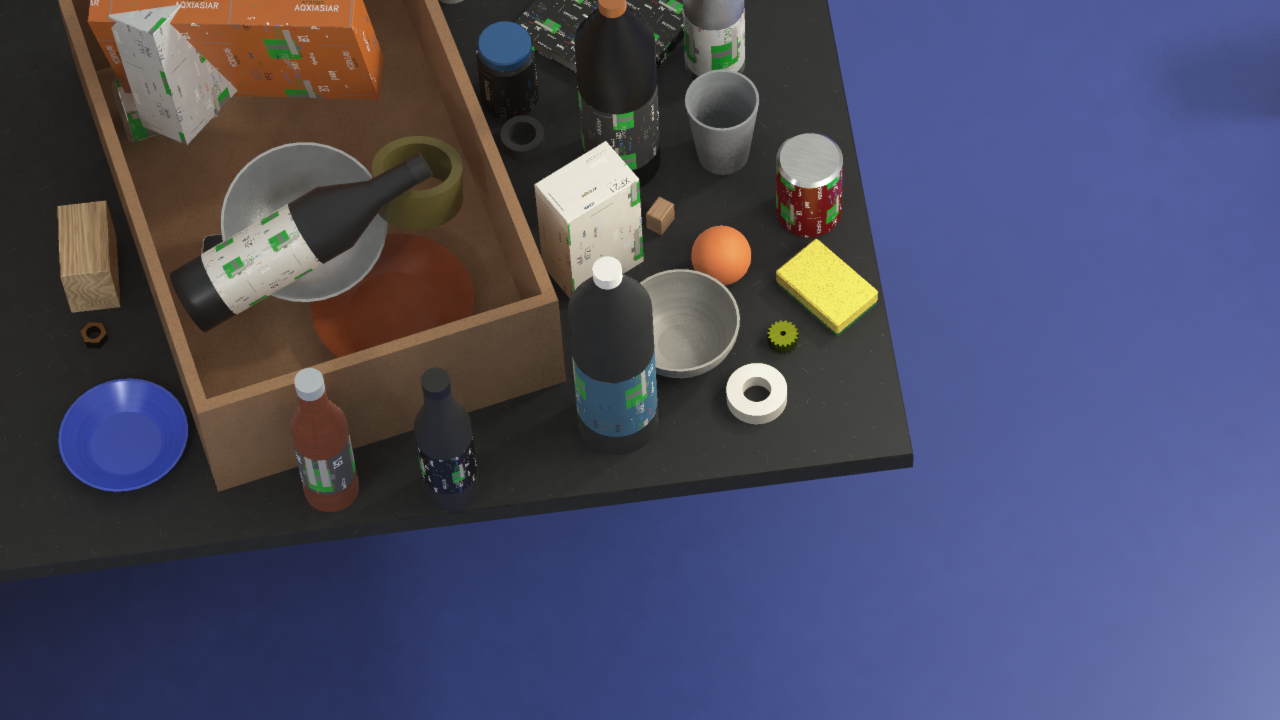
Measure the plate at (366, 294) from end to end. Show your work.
Real size ≈ 17.6 cm
Edges: (311, 312), (462, 264)
Apparent size = √((462 - 311)² + (312 - 264)²) = 158 px
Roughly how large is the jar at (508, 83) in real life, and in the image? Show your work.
Real size ≈ 11.5 cm
Edges: (501, 22), (512, 117)
Apparent size = √((512 - 501)² + (117 - 22)²) = 96 px
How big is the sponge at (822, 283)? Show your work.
Real size ≈ 10.3 cm
Edges: (793, 258), (860, 316)
Apparent size = √((860 - 793)² + (316 - 258)²) = 89 px
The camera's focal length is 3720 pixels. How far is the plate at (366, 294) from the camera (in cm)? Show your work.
Depth = focal length · real size / apparent size = 3720 · 17.6 / 158 = 414.4 cm
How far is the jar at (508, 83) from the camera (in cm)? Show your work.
Depth = focal length · real size / apparent size = 3720 · 11.5 / 96 = 445.6 cm
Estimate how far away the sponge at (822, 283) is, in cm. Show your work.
Depth = focal length · real size / apparent size = 3720 · 10.3 / 89 = 430.5 cm
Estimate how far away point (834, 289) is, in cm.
412.1
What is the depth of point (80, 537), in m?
4.021
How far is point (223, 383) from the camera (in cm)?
411.1
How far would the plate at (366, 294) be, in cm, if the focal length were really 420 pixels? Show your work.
Depth = focal length · real size / apparent size = 420 · 17.6 / 158 = 46.8 cm
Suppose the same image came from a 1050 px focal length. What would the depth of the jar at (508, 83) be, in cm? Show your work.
Depth = focal length · real size / apparent size = 1050 · 11.5 / 96 = 125.8 cm
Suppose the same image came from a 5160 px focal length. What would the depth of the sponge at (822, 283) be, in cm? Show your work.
Depth = focal length · real size / apparent size = 5160 · 10.3 / 89 = 597.2 cm
